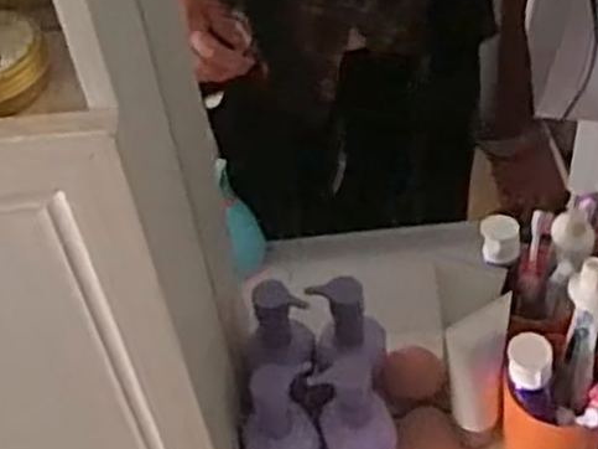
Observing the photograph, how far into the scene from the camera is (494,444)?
0.75m

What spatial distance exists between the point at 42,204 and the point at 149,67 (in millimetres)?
97

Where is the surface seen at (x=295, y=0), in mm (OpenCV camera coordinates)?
(-4, -239, 951)

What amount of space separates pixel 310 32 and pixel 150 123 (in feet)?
1.64

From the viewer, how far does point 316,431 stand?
730 millimetres

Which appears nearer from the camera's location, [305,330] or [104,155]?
[104,155]

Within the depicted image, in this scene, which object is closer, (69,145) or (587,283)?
(69,145)

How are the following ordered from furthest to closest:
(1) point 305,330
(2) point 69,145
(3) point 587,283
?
(1) point 305,330 → (3) point 587,283 → (2) point 69,145

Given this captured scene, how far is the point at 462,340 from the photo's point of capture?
2.213ft

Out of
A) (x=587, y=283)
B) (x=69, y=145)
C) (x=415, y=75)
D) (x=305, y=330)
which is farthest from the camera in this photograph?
(x=415, y=75)

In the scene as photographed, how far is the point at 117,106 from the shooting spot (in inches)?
17.07

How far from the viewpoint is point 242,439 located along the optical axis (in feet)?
2.41

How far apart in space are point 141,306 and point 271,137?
604mm

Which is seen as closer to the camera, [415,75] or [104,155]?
[104,155]

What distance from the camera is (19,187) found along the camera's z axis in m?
0.46

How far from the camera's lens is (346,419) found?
71.9 cm

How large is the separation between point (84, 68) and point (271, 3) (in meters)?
0.57

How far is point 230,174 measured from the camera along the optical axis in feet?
4.00

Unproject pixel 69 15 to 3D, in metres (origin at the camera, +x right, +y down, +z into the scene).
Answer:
(-0.101, -0.092, 0.398)

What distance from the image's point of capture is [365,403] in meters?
0.71

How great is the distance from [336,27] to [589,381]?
0.48m

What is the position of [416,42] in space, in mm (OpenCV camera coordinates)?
(134, -206, 1007)

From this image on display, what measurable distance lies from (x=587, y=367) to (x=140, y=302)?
0.34m
